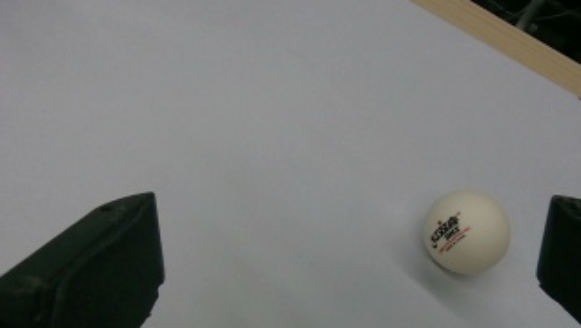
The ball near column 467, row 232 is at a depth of 167 mm.
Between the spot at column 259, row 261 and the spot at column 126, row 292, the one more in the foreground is the spot at column 126, row 292.
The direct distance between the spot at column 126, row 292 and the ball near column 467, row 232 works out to 142 mm.
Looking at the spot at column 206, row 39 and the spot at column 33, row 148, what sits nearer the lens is the spot at column 33, row 148.
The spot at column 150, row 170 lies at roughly 211 mm from the camera.
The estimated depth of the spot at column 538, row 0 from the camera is 1343 mm.
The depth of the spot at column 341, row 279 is 185 mm.
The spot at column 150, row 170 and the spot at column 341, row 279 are 113 mm apart.
